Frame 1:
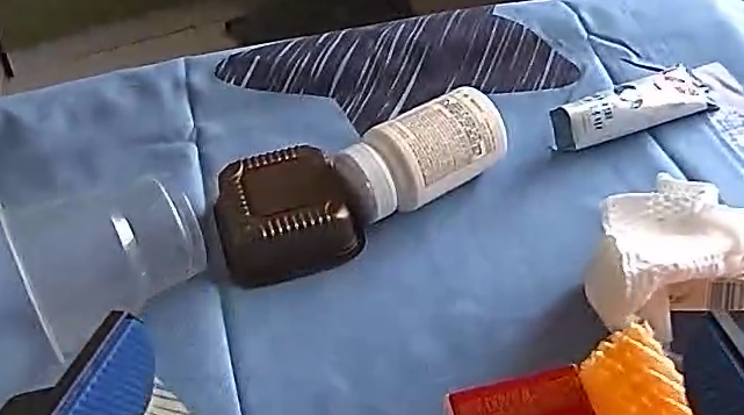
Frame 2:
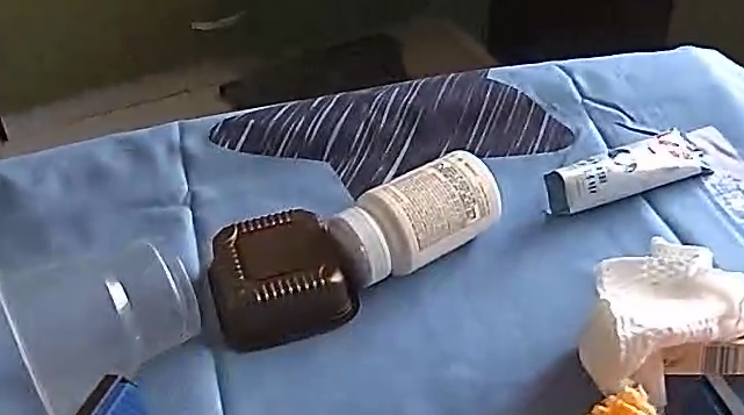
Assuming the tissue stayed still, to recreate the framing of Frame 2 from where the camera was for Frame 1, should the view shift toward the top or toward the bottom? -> toward the top
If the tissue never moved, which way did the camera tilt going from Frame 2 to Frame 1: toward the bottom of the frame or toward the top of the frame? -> toward the bottom of the frame
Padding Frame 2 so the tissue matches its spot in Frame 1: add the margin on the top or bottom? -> bottom
